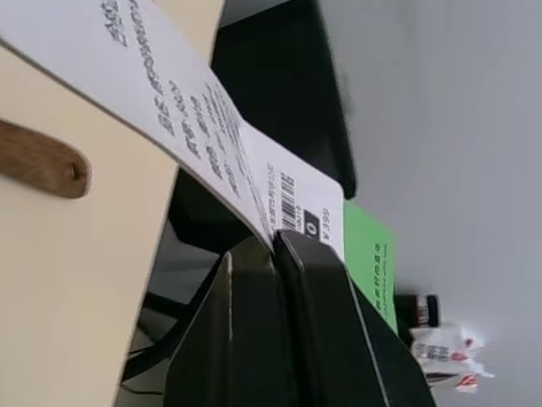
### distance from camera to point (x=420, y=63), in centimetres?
Relative to the camera, point (x=420, y=63) sits at a depth of 85.6cm.

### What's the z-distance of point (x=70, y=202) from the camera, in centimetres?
Point (x=70, y=202) appears at a camera distance of 27.0cm.

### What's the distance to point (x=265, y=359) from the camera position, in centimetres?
From the viewpoint of this photo, point (x=265, y=359) is 6.2cm away.

